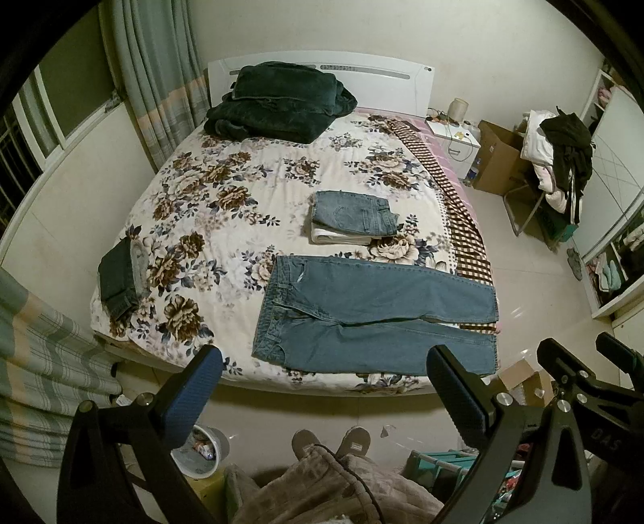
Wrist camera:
lens-to-surface at <354, 331> distance:
79.4 centimetres
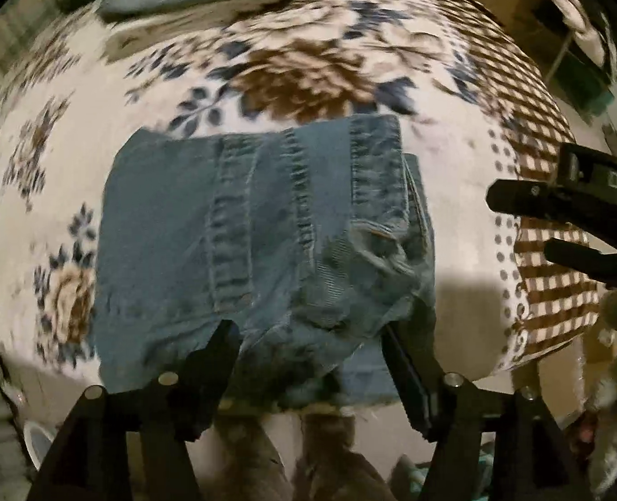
lens-to-surface at <101, 199> distance:
26.3 centimetres
